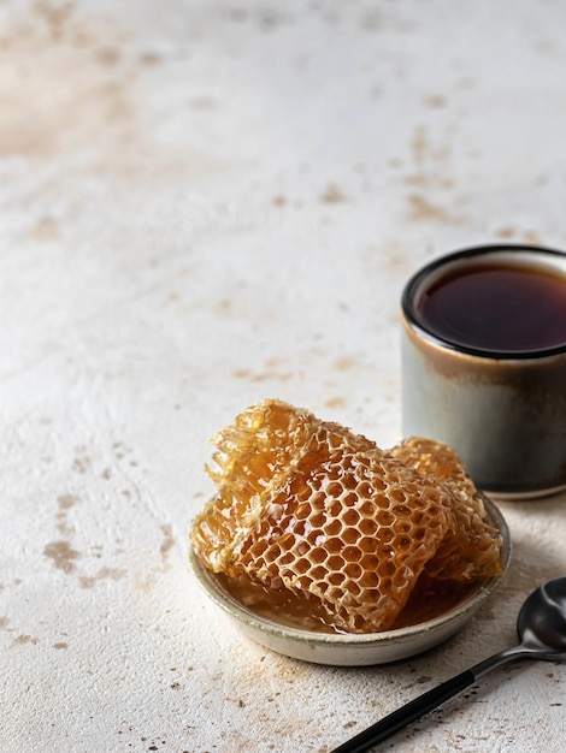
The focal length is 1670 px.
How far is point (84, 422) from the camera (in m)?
0.805
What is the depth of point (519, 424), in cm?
71.2
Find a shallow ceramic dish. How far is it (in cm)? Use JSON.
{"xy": [355, 642], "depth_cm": 61.5}
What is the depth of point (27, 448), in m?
0.786
